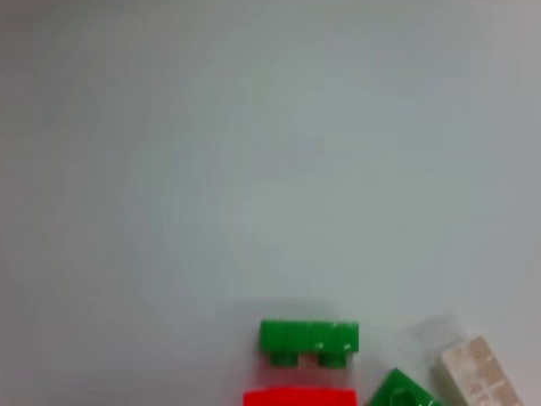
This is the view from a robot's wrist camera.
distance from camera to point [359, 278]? Relative to the camera, point [359, 278] sits at a depth of 241 mm.
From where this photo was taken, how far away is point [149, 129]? The distance between the camera and point [149, 129] comes out to 258 mm.
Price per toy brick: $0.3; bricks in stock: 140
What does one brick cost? $0.3 per brick
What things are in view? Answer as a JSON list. ["green block", "green block", "red block", "white block", "pale grey surface"]
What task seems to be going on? Picking up or sorting toy blocks
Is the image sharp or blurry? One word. Blurry
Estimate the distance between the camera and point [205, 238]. The photo places point [205, 238] at a depth of 245 mm.
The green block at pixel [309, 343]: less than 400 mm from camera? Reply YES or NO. YES.
